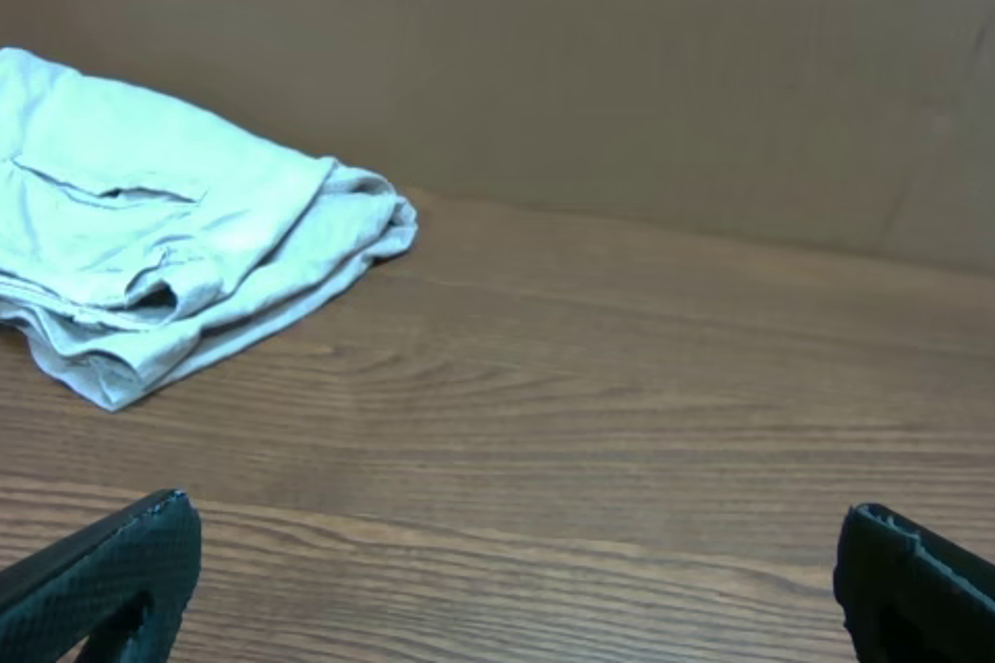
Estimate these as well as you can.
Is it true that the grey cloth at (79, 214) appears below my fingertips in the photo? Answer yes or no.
No
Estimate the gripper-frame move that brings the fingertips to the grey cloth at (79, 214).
271 mm left; 65 mm down; 316 mm forward
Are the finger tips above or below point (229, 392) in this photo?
Below
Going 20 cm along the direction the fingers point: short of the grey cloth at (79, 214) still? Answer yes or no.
Yes
